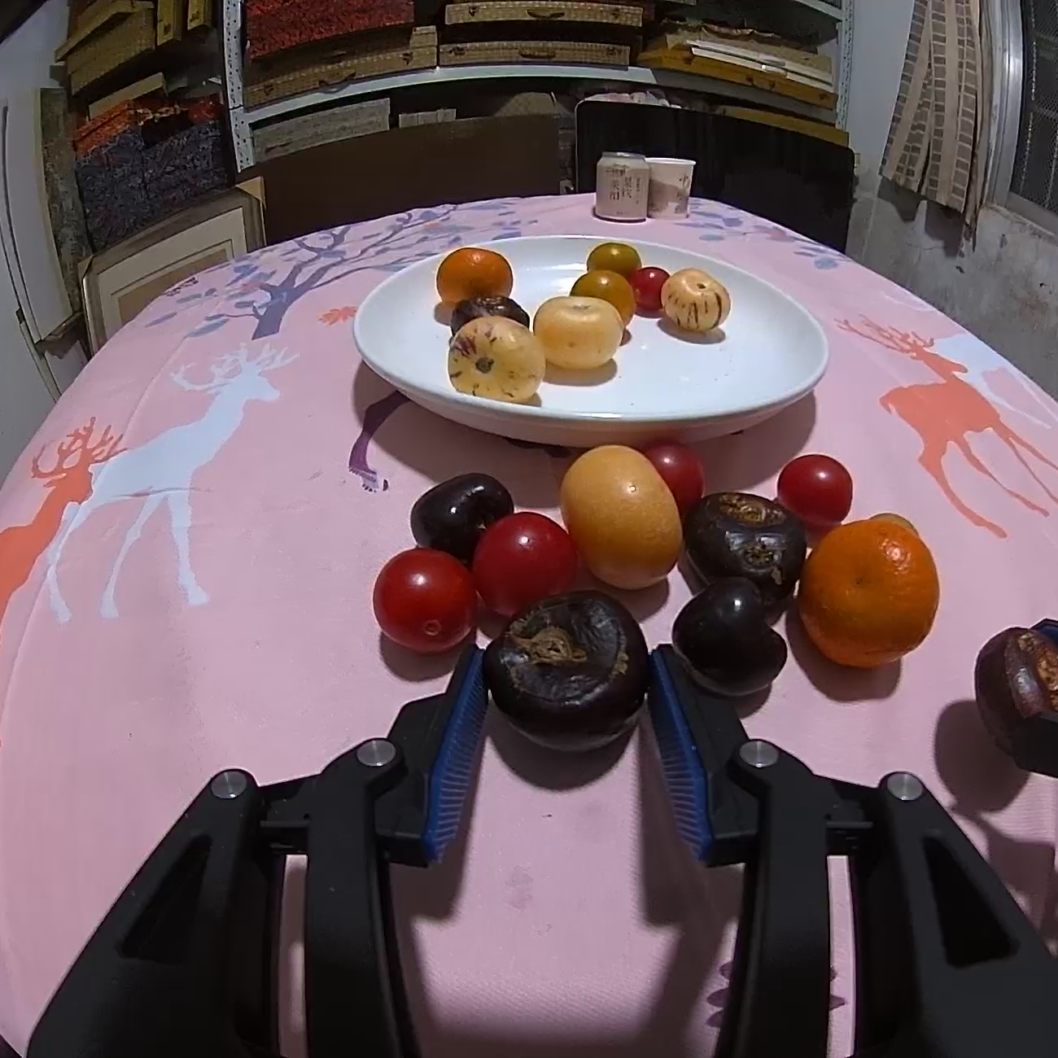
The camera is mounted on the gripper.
**Question:** If a level laser beam moves downward across the image from its top, which of the paper cup or the large dark fruit at pixel (566, 674) does it cross first?
**Answer:** The paper cup.

**Question:** Suppose the lens is sharp at the distance of the paper cup. Is the large dark fruit at pixel (566, 674) blurry from being in front of the focus or behind the focus?
**Answer:** In front of the focus.

**Question:** Would the large dark fruit at pixel (566, 674) take up less of the picture if it were relocated to the paper cup's position?
**Answer:** Yes.

**Question:** Which of the large dark fruit at pixel (566, 674) or the paper cup sits with a smaller gap to the image's lower border?
**Answer:** The large dark fruit.

